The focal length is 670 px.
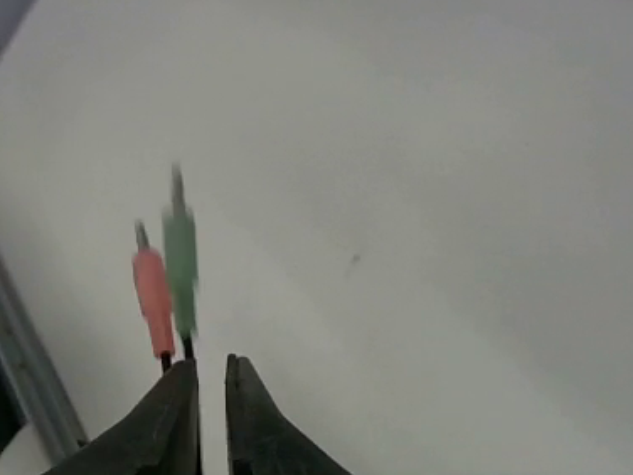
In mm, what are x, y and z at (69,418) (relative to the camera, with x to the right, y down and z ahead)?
(-154, 113, 394)

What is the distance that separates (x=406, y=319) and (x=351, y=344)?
29 millimetres

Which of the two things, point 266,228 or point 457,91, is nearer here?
point 457,91

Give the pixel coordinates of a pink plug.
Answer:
[152,300]

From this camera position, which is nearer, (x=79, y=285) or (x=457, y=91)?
(x=457, y=91)

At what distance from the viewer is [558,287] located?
0.857 ft

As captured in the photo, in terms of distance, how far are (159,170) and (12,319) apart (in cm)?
16.4

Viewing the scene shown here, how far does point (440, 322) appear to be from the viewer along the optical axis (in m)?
0.282

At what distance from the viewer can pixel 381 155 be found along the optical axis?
12.73 inches

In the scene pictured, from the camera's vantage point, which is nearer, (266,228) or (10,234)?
(266,228)

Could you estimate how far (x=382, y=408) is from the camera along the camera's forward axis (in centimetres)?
28.3

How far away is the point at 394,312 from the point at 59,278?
0.254 m

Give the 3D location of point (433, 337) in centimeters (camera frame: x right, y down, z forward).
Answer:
(4.8, 4.2, 28.1)

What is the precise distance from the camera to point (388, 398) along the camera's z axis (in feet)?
0.929

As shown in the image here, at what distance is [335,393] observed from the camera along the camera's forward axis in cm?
29.7

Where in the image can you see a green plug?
(182, 258)

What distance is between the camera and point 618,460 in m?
0.232

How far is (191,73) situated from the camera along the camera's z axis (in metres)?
0.421

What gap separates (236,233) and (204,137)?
0.235 feet
